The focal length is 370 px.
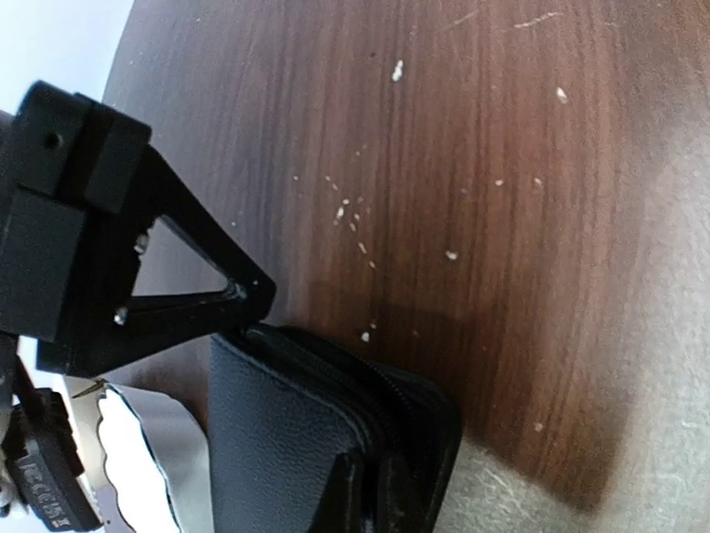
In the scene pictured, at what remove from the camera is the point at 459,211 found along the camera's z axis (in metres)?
0.118

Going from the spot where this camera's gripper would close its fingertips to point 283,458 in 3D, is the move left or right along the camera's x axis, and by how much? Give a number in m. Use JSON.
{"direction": "left", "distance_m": 0.028}

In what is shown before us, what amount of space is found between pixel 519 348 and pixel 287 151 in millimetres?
130

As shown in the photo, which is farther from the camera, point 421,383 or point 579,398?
point 421,383

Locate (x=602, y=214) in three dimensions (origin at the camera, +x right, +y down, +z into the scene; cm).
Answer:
(6.9, -1.8, 9.2)

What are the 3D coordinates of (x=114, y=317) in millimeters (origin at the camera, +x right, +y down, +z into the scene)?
(-69, 11, 87)

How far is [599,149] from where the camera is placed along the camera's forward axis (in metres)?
0.091

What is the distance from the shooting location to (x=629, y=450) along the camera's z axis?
0.083 m

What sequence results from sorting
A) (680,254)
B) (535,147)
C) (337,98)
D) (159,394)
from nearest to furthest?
(680,254) → (535,147) → (337,98) → (159,394)

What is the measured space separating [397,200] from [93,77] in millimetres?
589

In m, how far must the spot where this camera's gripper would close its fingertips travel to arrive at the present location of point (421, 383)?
0.037

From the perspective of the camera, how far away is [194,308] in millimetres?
117

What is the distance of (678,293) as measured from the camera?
0.257 ft

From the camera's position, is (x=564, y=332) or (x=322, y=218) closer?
(x=564, y=332)

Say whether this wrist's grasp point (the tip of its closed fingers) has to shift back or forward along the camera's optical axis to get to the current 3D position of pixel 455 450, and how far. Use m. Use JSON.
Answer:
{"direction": "forward", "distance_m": 0.019}

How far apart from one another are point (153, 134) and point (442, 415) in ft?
0.997

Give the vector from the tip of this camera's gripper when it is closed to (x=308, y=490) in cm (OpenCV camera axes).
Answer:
(-1.9, 1.6, 1.4)

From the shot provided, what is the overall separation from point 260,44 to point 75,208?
7.17 inches

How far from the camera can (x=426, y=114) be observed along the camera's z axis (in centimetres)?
12.5

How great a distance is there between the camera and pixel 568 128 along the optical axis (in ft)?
0.317

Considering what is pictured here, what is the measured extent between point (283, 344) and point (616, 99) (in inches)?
5.33

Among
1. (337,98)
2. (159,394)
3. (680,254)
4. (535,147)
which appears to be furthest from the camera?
(159,394)

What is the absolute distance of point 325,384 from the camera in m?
0.108

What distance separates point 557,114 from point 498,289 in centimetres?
5.9

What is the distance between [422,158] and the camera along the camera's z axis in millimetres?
126

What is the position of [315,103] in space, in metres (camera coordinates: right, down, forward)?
(-0.022, -0.079, 0.156)

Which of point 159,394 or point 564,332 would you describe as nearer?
point 564,332
